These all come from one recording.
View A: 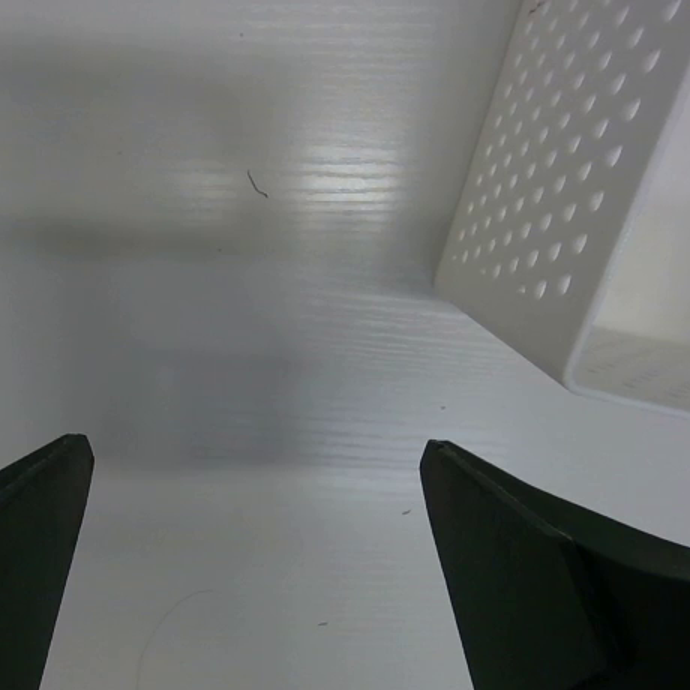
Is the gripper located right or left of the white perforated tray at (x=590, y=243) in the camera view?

Left

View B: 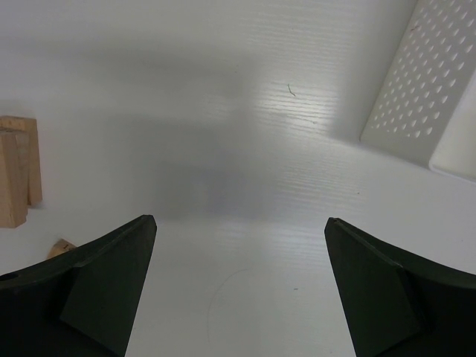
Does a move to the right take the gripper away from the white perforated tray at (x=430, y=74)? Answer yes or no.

No

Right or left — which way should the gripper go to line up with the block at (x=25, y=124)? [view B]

Left

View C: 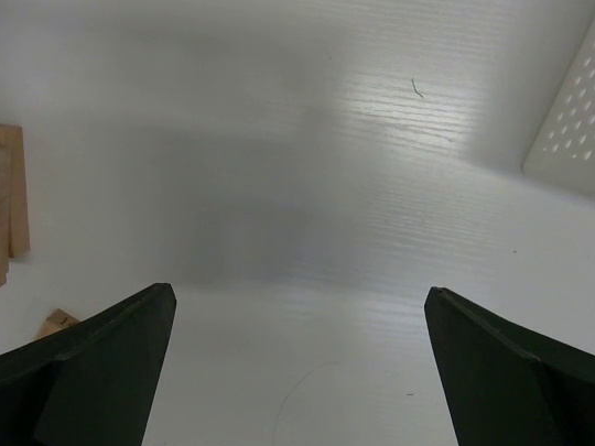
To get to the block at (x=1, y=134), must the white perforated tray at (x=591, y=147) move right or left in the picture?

Left

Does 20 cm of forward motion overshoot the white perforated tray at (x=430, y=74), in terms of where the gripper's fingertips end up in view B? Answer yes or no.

Yes

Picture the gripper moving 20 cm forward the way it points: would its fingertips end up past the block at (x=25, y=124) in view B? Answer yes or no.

Yes

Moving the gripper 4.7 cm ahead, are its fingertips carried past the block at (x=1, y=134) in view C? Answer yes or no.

No

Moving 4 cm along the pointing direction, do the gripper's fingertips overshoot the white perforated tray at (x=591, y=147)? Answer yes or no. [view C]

No

